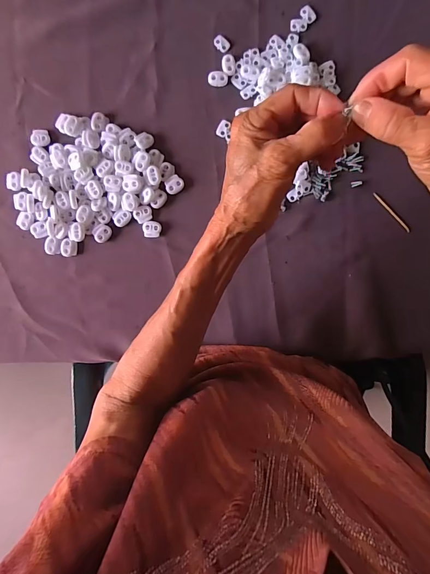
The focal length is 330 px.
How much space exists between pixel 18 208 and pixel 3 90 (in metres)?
0.139

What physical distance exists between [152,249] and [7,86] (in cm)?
25.7

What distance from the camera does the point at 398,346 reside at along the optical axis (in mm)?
394

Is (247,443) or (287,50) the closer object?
(247,443)

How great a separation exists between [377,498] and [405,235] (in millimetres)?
287

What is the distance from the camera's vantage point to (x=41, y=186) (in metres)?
0.393

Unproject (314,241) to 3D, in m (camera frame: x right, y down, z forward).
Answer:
(0.120, -0.055, 0.401)

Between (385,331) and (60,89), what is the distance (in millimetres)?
481

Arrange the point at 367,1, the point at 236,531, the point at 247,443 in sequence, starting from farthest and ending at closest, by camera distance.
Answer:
the point at 367,1 > the point at 247,443 > the point at 236,531

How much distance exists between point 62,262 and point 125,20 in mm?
292

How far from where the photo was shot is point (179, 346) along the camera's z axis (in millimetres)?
305

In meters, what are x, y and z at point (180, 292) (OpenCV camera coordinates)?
(-0.030, 0.005, 0.286)

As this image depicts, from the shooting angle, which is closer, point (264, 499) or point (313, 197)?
point (264, 499)

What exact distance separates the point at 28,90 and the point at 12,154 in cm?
7.8

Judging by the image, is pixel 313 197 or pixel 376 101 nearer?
pixel 376 101

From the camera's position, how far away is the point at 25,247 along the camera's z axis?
1.342 feet

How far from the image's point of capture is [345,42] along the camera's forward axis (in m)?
0.381

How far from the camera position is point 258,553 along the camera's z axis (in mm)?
181

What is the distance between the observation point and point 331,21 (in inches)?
14.96

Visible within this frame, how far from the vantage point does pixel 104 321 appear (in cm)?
41.2

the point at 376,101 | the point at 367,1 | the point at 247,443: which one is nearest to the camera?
the point at 376,101

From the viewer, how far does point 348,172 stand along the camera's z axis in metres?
0.391

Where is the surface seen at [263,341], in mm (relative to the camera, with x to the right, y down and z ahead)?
(59, 67, 409)
